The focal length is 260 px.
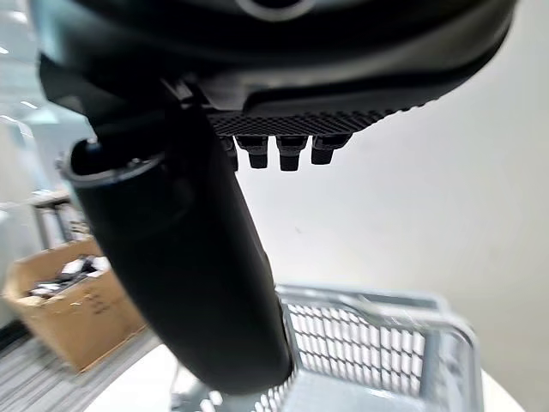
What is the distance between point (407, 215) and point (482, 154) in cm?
16.1

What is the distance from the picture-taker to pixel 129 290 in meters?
0.066

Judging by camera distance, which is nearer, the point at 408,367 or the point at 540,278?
the point at 408,367

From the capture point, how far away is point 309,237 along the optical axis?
0.644 metres

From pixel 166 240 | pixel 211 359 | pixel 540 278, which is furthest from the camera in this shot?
pixel 540 278

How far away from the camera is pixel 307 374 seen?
0.471 metres

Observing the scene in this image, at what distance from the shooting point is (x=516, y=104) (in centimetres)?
41.4

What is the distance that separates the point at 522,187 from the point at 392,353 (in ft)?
1.189

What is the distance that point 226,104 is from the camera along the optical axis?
62 mm

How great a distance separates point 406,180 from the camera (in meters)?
0.515

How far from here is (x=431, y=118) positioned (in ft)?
1.528

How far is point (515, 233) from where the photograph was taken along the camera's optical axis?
470mm

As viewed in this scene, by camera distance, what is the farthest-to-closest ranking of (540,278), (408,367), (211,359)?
(540,278), (408,367), (211,359)

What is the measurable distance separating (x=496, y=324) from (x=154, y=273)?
715 mm

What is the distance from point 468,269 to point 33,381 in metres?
1.646

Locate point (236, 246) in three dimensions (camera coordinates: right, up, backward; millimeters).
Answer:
(-10, -9, -70)

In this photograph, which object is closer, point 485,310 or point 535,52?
point 535,52

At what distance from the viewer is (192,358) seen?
80 millimetres

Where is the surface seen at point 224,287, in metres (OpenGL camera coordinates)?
(-0.013, -0.020, -0.071)

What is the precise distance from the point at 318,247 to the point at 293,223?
8.6 cm

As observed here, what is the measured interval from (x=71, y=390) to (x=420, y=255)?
4.535ft

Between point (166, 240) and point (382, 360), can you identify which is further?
point (382, 360)

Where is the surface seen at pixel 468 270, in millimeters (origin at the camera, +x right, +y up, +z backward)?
(394, -116, -523)
